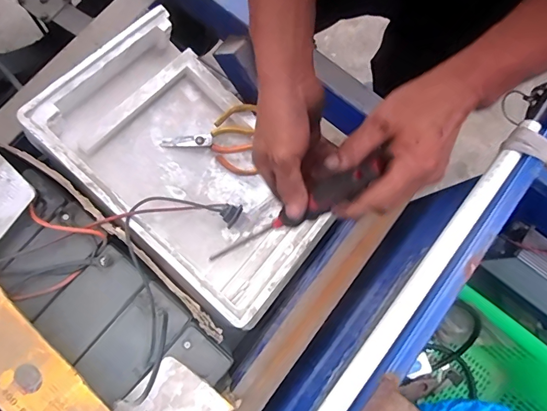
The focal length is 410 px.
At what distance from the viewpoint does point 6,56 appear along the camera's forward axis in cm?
77.9

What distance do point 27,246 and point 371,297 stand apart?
1.478 feet

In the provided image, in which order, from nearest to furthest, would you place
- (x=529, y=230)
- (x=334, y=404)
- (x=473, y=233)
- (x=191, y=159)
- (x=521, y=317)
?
(x=334, y=404) < (x=473, y=233) < (x=529, y=230) < (x=191, y=159) < (x=521, y=317)

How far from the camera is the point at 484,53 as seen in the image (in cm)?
34.0

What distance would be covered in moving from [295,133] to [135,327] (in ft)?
1.08

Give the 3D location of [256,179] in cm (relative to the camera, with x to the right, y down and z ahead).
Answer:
(-3.0, -4.4, 65.9)

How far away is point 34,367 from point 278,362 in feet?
0.93

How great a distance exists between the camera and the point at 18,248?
491 millimetres

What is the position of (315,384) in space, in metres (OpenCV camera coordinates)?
(0.045, 0.210, 0.507)

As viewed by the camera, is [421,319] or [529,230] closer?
[421,319]

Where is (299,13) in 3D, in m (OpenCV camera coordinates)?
(0.020, -0.163, 0.344)

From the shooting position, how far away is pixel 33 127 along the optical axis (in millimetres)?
497

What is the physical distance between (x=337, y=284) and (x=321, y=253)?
3.09 inches

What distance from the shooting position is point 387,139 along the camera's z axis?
0.34 meters

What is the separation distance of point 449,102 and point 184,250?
1.276ft

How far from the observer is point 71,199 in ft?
1.73

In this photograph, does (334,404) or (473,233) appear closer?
(334,404)

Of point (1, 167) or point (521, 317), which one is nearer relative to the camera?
point (1, 167)

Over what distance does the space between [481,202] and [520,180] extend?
48mm

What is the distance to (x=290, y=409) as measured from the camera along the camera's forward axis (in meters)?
0.51

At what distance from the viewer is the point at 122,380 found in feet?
1.63

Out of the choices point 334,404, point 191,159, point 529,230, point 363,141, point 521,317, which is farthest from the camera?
point 521,317

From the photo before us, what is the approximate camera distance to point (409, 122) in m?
0.33
